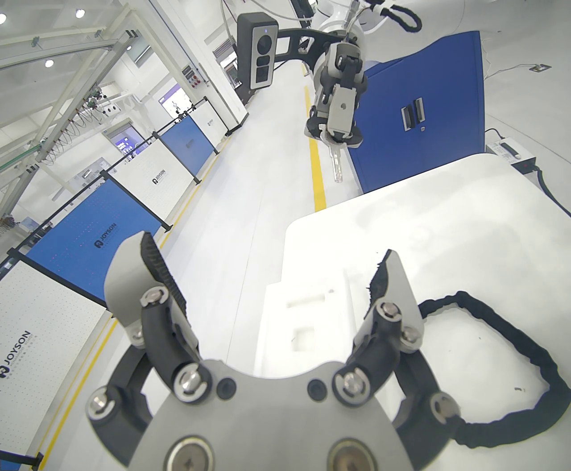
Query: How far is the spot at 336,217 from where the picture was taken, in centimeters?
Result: About 65.0 centimeters
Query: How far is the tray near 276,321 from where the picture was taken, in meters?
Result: About 0.474 meters
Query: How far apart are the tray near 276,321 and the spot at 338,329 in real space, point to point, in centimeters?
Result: About 14.2 centimeters
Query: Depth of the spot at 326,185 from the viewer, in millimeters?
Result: About 1878 millimeters
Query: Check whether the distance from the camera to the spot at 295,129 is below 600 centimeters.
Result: Yep
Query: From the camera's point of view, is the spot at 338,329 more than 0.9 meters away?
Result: Nope
